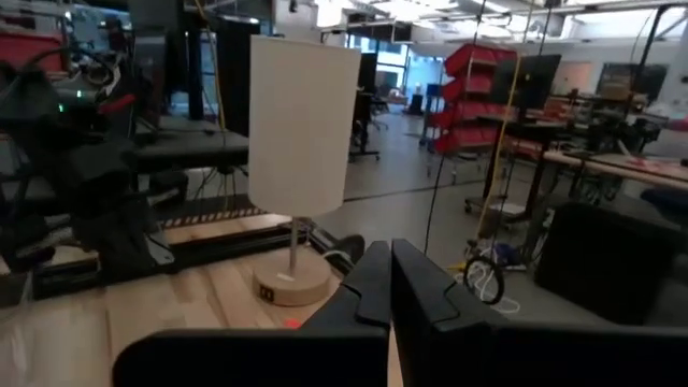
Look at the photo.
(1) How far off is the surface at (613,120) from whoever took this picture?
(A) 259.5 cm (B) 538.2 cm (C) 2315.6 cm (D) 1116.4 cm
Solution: (A)
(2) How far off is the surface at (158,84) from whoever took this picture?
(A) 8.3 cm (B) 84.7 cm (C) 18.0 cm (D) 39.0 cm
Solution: (B)
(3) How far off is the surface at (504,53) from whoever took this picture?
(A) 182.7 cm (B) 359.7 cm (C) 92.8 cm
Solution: (B)
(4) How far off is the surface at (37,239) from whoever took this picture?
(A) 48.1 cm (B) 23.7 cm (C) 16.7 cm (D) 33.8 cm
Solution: (D)
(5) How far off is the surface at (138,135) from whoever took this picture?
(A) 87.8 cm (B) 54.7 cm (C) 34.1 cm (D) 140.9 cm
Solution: (A)
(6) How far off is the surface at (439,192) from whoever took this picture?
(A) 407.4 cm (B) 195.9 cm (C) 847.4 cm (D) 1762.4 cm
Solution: (A)
